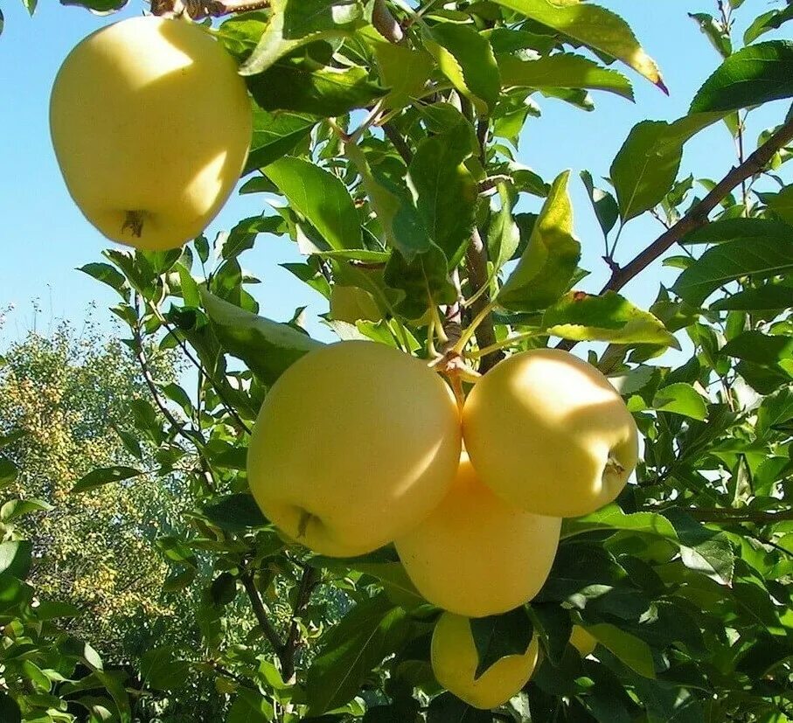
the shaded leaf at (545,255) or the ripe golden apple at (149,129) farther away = the shaded leaf
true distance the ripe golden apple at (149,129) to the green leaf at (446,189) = 144 mm
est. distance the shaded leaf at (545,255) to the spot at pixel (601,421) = 86 mm
